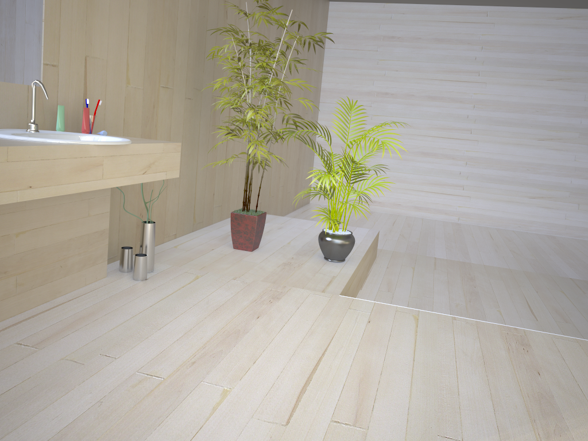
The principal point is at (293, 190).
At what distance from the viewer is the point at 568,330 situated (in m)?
3.38

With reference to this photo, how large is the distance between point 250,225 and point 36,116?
1612 millimetres

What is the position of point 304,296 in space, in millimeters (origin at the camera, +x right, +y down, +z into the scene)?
(58, 578, 2774)

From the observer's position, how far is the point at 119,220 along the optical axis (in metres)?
3.06

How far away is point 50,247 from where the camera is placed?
2.33 m

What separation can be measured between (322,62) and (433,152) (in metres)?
2.10

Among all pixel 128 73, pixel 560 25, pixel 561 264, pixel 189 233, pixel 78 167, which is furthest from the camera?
pixel 560 25

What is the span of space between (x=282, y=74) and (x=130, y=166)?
3824 millimetres

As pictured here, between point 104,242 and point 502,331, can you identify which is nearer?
point 502,331

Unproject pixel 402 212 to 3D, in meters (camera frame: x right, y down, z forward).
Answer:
(1.60, 0.34, 7.52)

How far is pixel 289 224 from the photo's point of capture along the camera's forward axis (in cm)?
471

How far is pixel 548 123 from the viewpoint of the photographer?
22.5 ft

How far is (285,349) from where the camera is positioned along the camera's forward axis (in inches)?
82.3

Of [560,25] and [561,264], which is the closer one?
[561,264]

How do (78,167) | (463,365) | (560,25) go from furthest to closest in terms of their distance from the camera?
(560,25) > (463,365) > (78,167)

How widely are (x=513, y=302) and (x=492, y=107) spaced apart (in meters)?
3.91

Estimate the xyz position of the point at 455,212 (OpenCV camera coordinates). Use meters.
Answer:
(2.32, 0.33, 7.31)

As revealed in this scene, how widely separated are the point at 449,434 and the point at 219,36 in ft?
11.0

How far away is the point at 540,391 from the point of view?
6.36ft

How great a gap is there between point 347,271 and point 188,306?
1.22 m

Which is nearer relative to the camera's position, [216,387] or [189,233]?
[216,387]

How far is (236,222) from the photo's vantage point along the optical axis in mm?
3574

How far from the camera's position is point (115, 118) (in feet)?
9.51
